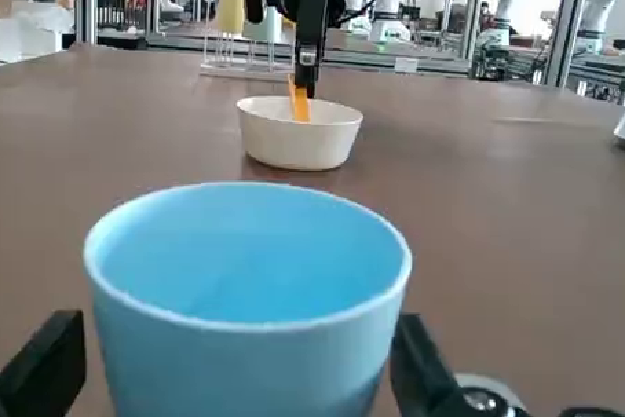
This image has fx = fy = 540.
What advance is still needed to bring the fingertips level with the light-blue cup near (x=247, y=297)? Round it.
0.01 meters.
